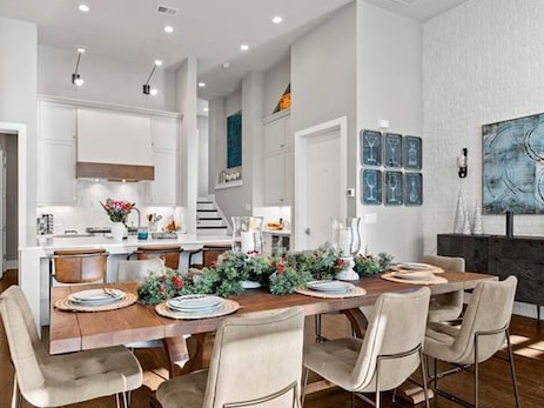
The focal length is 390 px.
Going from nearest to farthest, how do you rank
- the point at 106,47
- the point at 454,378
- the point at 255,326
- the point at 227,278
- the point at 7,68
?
the point at 255,326
the point at 227,278
the point at 454,378
the point at 7,68
the point at 106,47

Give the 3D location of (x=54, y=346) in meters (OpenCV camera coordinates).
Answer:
(-0.73, 0.48, 1.21)

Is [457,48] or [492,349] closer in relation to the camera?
[492,349]

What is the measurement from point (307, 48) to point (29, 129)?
425 cm

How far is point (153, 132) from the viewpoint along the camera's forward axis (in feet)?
22.9

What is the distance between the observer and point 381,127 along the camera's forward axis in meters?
5.42

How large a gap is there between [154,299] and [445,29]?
5574 mm

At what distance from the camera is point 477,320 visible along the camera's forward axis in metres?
2.02

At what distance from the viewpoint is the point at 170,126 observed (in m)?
7.15

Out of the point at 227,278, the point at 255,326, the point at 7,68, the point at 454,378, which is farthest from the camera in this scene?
the point at 7,68

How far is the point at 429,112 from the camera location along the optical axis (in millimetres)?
5792

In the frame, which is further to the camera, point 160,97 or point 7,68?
point 160,97

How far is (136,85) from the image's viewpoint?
7086 mm

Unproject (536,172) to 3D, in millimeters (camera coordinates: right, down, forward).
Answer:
(2888, -340, 4633)

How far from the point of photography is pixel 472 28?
5299 millimetres

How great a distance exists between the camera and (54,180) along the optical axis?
6088 mm

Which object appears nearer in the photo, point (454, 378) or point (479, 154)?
point (454, 378)

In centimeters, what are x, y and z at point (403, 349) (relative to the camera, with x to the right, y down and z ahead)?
(58, 65, 178)

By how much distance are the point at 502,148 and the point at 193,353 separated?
4.55m

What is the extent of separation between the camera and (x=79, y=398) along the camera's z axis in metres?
1.50

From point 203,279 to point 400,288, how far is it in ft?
3.53

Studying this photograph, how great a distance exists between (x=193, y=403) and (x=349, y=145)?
4333mm

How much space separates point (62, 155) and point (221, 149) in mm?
3664
